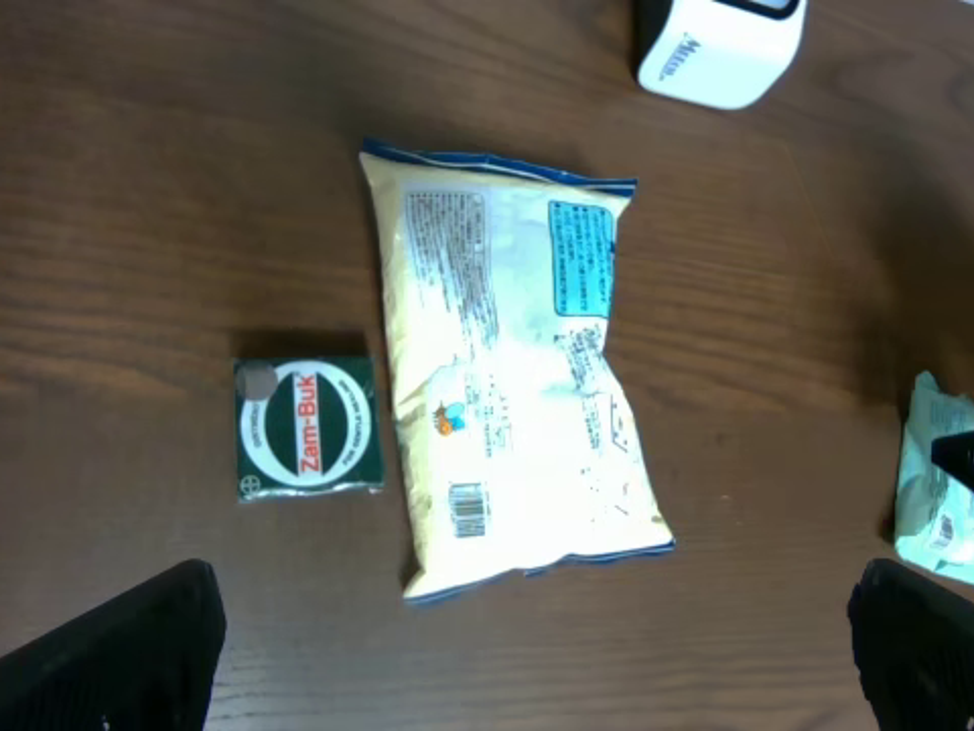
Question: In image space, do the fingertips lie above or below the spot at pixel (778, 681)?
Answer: In the 2D image, the fingertips are above the spot at pixel (778, 681).

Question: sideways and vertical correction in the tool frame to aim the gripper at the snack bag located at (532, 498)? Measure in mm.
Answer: You'd move 1 millimetre right and 117 millimetres down.

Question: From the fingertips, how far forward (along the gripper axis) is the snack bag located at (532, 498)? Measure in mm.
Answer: Around 177 millimetres to go.

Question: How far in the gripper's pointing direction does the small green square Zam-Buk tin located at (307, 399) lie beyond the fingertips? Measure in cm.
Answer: Roughly 19 centimetres ahead of the tips.

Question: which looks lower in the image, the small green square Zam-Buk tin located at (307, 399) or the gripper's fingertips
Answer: The gripper's fingertips are lower in the image.

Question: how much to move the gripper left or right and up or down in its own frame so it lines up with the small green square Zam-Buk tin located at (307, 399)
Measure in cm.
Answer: Go 10 centimetres left and 7 centimetres down.

